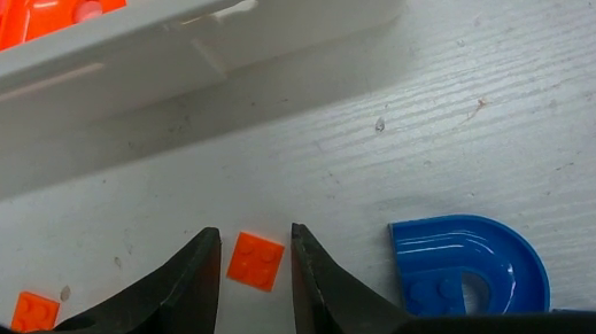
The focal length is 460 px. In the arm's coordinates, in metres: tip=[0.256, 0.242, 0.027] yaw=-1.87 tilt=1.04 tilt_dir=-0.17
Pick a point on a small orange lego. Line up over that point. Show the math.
Small orange lego: at (257, 255)
Spot straight below the gripper: (260, 236)
Error right in the picture ~ -0.001 m
Error up in the picture ~ -0.007 m
Picture right, in the arm's axes = (cos(yaw), sin(yaw)) = (cos(-1.87), sin(-1.87)) = (-0.295, -0.956)
Picture up, in the arm's axes = (-sin(yaw), cos(yaw)) = (0.956, -0.295)
Move = error right * picture right + error up * picture up = -0.001 * (-0.295, -0.956) + (-0.007) * (0.956, -0.295) = (-0.006, 0.003) m
Goal = tip + move = (0.256, 0.242) + (-0.006, 0.003) = (0.250, 0.245) m
Length of the move = sqrt((-0.006)**2 + 0.003**2) = 0.007 m
Lined up before the move (within 0.02 m)? 0.007 < 0.02, so yes
